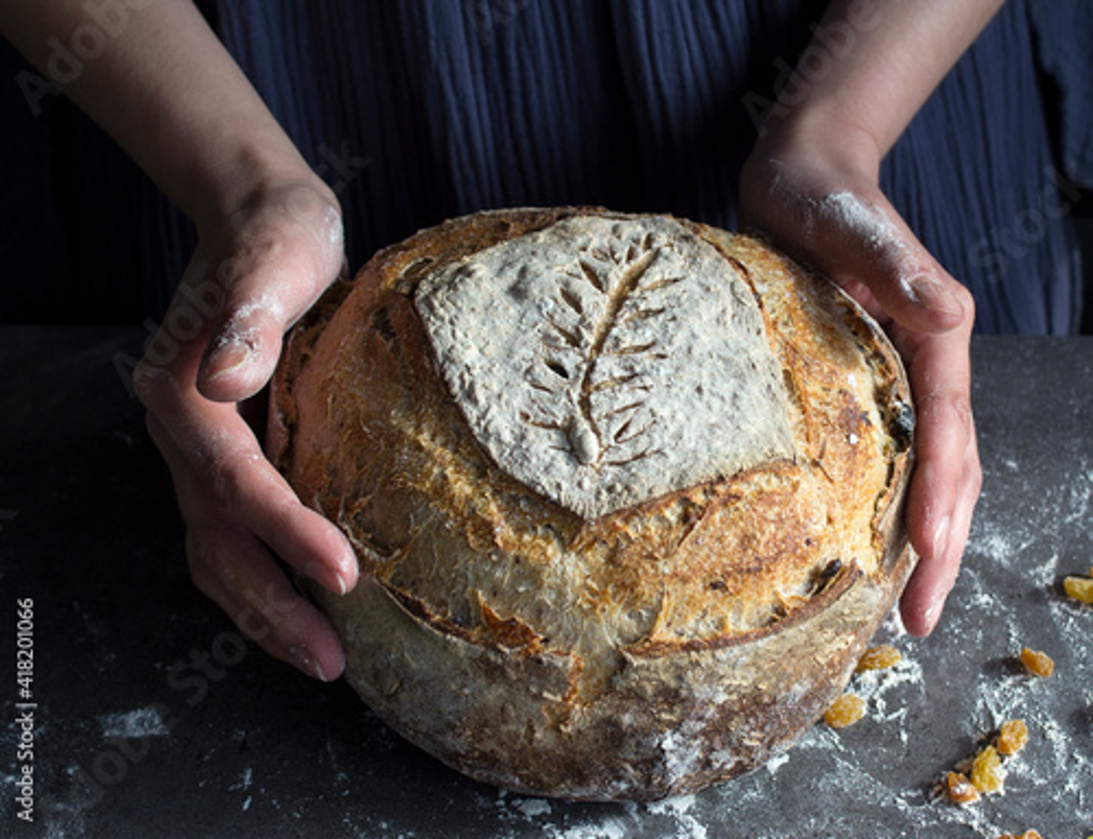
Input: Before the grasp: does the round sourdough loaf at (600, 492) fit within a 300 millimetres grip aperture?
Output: Yes.
